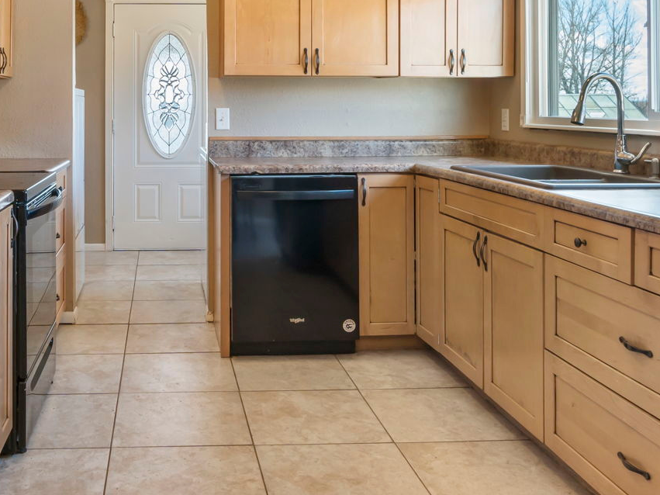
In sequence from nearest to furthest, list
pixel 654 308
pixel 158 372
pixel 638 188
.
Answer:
pixel 654 308 < pixel 638 188 < pixel 158 372

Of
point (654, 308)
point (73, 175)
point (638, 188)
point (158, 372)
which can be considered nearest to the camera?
point (654, 308)

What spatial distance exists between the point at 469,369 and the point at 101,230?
367cm

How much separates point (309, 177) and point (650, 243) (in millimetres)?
1674

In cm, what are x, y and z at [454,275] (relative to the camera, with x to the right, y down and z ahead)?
(50, 10, 327)

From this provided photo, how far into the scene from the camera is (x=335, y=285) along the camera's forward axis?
3.52 metres

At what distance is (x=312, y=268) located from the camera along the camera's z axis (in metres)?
3.48

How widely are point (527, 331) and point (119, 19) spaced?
13.8ft

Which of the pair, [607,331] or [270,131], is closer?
[607,331]

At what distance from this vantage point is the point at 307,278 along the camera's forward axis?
3.49m

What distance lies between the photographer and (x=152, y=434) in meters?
2.63

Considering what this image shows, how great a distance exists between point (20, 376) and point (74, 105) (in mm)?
2020

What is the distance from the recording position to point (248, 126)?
3981 millimetres

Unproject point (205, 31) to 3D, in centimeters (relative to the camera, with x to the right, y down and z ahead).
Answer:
(-102, -176, 569)

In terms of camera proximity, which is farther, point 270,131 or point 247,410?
point 270,131

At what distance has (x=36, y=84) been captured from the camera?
370cm

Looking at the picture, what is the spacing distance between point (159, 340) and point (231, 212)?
81 centimetres

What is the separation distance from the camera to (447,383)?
11.0 ft

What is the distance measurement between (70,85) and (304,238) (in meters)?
1.56

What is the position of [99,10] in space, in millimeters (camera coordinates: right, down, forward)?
(-1857, -1910, 5493)

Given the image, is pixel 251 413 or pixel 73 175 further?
pixel 73 175

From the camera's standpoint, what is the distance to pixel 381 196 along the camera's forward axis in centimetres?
352

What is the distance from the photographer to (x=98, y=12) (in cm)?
549
